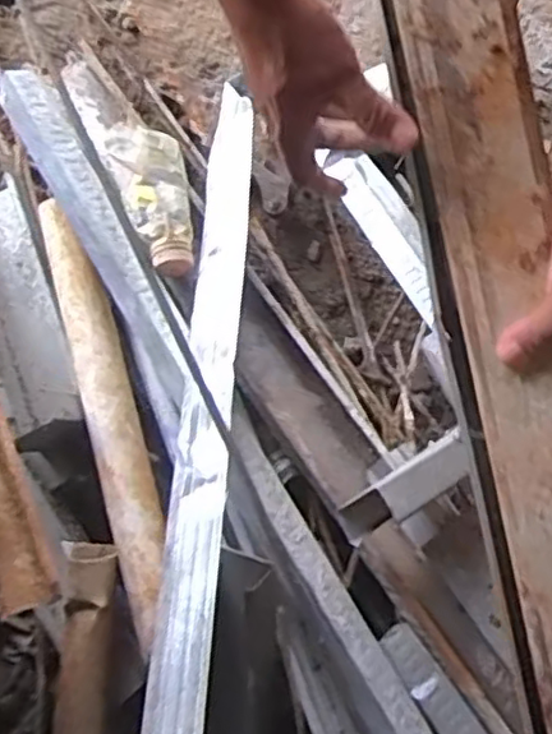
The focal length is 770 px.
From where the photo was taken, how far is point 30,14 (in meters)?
1.012

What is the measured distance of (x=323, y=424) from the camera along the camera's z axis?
80.1 centimetres

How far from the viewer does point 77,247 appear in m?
0.803

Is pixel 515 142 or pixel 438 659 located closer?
pixel 515 142

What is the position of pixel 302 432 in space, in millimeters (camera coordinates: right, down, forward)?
(28, 63, 791)

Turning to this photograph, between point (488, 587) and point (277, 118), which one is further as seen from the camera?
point (488, 587)

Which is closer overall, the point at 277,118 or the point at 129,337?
the point at 277,118

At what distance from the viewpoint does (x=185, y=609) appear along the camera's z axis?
600 mm

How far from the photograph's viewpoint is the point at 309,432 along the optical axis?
79.7 cm

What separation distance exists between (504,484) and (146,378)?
0.396m

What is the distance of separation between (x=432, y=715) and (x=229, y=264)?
44.6 centimetres

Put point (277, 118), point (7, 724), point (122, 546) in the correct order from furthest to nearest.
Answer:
point (7, 724) > point (122, 546) > point (277, 118)

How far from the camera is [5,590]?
0.657m

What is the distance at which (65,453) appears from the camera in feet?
2.773

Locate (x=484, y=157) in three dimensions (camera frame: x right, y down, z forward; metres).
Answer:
(0.130, -0.131, 0.461)

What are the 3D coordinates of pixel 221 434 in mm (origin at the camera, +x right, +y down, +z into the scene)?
(-44, 55, 672)

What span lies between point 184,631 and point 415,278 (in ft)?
1.409

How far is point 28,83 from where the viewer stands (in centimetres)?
78.3

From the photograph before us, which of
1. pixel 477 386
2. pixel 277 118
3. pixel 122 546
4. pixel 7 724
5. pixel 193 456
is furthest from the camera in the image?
pixel 7 724

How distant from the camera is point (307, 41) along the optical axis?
16.00 inches

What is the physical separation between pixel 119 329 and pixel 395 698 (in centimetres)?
42.3

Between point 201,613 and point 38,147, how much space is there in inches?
18.69

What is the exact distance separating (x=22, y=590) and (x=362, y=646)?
0.943 ft
